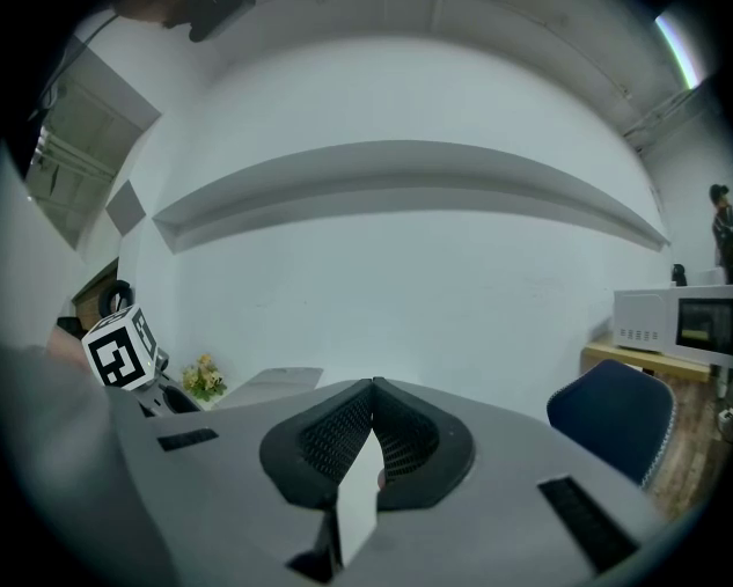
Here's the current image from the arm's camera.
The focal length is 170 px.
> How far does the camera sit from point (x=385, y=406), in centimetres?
9.0cm
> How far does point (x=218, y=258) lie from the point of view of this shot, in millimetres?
574mm
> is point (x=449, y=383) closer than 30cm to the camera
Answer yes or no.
no
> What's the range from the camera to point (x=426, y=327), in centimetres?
52.8cm
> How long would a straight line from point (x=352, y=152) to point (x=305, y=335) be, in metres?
0.586m
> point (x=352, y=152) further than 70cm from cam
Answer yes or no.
no
